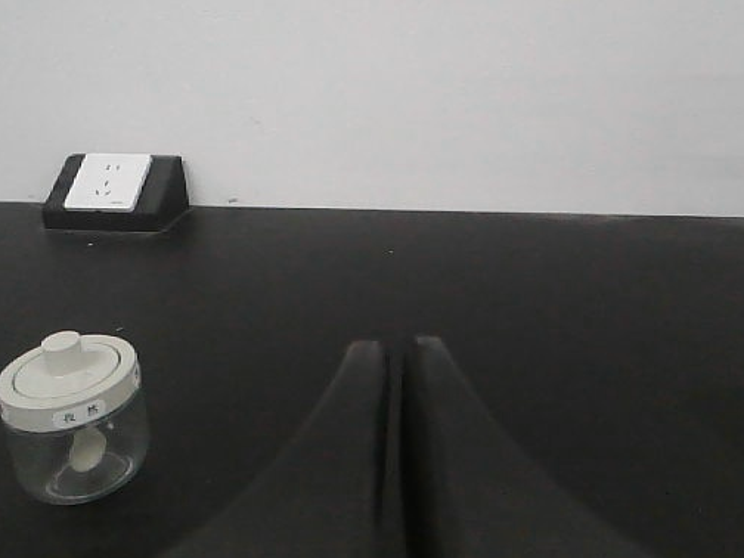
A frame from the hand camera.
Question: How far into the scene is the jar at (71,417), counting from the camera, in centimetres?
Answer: Close to 41.9 cm.

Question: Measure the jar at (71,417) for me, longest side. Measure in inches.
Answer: Around 4.2 in, longest side.

